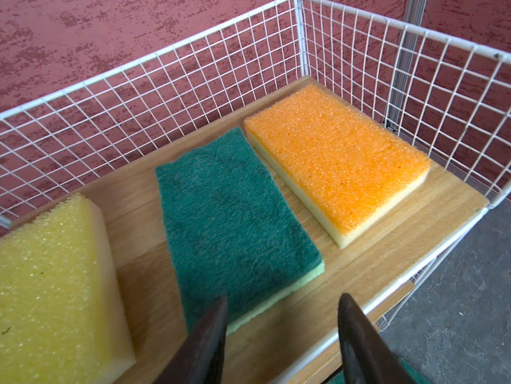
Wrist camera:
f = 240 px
Q1. For someone opposite the camera, to bring the cream underside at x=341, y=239 closer to the green sponge at x=244, y=251, should I say move it to your left or right?
A. left
B. right
A1. B. right

Q2. Would pushing the yellow sponge at x=40, y=323 toward the gripper mean moving it rightward in the camera's view?
A. no
B. yes
A2. B. yes

Q3. If the orange sponge at x=351, y=169 were exchanged with the yellow sponge at x=40, y=323, would the orange sponge at x=351, y=169 have to travel leftward in the camera's view?
A. no
B. yes
A3. B. yes

Q4. Suppose the green sponge at x=244, y=251 and the cream underside trade spots. Would the green sponge at x=244, y=251 then be the one farther right in the image?
A. yes
B. no
A4. A. yes

Q5. To slip past the orange sponge at x=351, y=169 without contact, should the gripper travel along the right or left part of the frame?
A. left
B. right
A5. A. left

